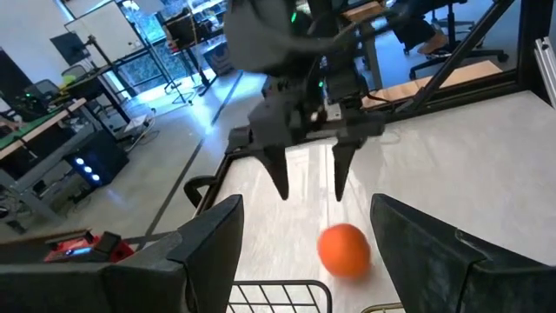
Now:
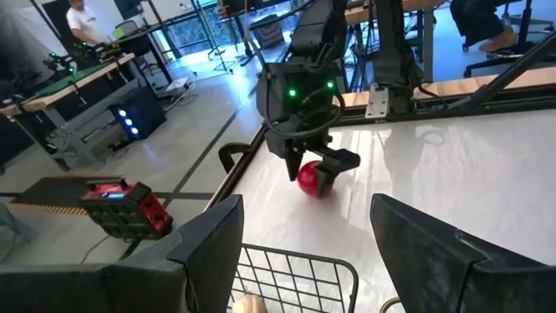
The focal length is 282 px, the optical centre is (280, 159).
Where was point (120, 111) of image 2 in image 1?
[77, 160]
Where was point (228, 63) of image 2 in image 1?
[186, 94]
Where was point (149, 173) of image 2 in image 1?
[117, 220]
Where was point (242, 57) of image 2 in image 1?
[200, 87]
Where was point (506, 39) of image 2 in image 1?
[438, 41]
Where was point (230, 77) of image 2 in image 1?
[190, 108]
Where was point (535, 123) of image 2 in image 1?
[471, 115]
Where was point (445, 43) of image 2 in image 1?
[387, 50]
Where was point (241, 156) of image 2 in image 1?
[207, 189]
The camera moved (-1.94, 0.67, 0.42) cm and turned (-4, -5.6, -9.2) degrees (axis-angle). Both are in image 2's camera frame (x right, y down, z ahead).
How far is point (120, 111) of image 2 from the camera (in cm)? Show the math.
In image 1: (77, 160)
Lens distortion: small
With the camera's turn undone = (77, 160) rotated by (4, 5.6, 9.2) degrees = (119, 112)
Shift in x = 119 − 120 = -1 px, too small to triangulate
Estimated depth ≈ 322.7 cm
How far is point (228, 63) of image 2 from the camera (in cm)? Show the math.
In image 1: (186, 94)
Lens distortion: small
With the camera's turn undone = (186, 94) rotated by (4, 5.6, 9.2) degrees = (227, 63)
Shift in x = 227 − 228 = -1 px, too small to triangulate
Estimated depth ≈ 482.7 cm
